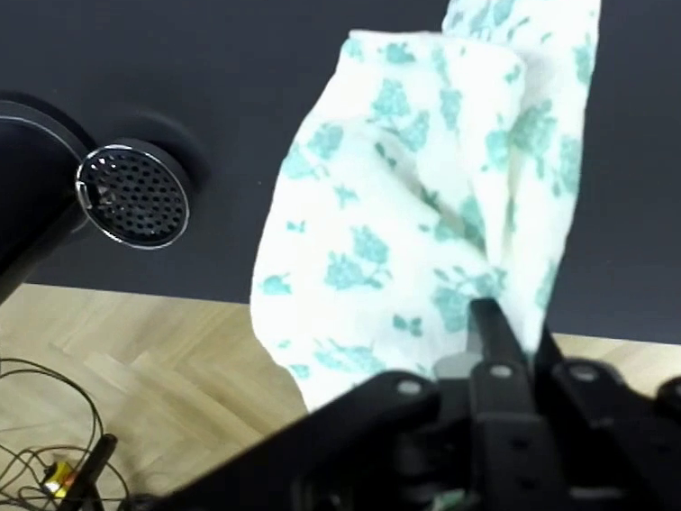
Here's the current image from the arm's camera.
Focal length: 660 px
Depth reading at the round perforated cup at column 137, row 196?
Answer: 52.8cm
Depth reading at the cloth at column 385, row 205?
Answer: 17.6cm
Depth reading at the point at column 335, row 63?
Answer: 47.4cm
